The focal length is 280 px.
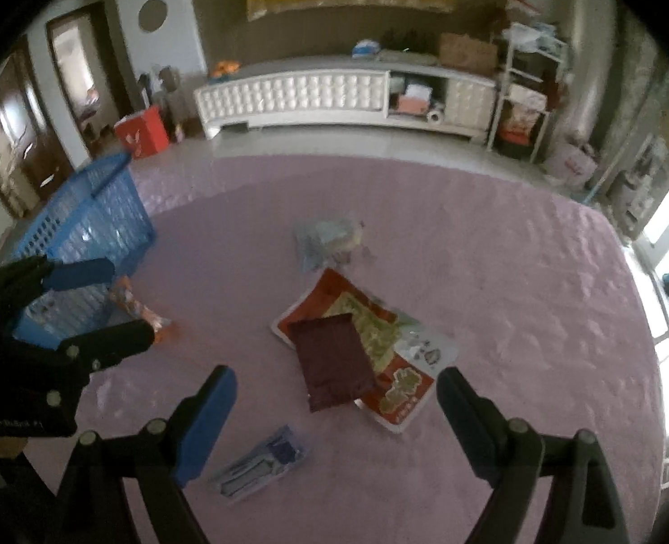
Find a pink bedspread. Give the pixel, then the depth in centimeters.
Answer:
(492, 266), 26.0 centimeters

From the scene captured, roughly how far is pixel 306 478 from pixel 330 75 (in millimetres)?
1542

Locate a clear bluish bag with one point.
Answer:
(329,239)

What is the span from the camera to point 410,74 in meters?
1.131

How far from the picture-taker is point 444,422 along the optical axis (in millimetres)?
174

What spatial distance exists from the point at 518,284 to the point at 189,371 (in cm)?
33.5

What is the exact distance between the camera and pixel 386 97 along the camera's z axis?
122.3cm

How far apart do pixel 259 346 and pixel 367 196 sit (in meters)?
0.220

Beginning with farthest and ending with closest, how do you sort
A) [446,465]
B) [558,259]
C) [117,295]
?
1. [558,259]
2. [117,295]
3. [446,465]

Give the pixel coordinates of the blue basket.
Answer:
[87,220]

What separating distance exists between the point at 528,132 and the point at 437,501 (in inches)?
66.04

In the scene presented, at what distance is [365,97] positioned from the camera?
124.5 cm

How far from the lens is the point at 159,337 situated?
226 mm

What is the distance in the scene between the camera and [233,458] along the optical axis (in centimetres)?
16.4

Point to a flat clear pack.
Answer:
[260, 464]

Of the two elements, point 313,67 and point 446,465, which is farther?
point 313,67

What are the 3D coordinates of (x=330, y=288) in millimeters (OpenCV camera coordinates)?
(-4, 15, 248)

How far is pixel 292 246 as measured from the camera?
0.949 feet

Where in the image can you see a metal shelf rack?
(522, 85)

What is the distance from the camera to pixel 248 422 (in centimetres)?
18.2

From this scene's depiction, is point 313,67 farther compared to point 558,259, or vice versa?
point 313,67

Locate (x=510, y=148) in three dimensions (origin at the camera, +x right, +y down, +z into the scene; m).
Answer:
(0.971, -0.709, 1.189)

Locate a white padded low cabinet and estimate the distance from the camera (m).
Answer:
(335, 97), 1.263 m
